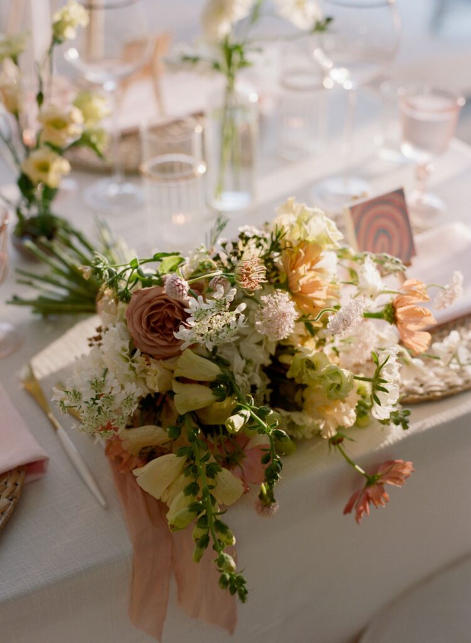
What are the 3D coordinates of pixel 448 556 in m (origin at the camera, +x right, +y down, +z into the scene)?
(0.30, 0.33, 1.06)

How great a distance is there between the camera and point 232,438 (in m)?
0.79

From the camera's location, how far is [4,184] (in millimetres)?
1417

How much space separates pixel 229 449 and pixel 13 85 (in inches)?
26.5

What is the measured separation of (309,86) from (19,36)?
1.82 ft

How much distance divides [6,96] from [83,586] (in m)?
0.73

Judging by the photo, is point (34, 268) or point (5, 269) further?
point (34, 268)

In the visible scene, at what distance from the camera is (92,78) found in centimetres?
133

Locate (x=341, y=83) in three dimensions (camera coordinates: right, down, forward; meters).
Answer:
(0.18, -0.41, 1.31)

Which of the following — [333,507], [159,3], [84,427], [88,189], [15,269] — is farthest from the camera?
[159,3]

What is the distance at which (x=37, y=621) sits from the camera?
2.48ft

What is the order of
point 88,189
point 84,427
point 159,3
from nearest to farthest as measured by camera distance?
1. point 84,427
2. point 88,189
3. point 159,3

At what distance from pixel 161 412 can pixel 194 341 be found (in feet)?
0.43

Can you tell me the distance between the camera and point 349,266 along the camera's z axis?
984mm

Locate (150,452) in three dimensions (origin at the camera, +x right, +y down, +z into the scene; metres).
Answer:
(-0.09, 0.14, 0.82)

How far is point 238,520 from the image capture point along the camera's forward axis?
32.3 inches

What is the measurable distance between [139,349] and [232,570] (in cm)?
24

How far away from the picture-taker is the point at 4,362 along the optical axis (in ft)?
3.38

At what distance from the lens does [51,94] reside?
144 cm

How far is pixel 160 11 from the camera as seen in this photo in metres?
3.79

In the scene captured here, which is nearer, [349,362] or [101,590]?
[101,590]

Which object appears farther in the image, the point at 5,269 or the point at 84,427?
the point at 5,269

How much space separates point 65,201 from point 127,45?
30cm
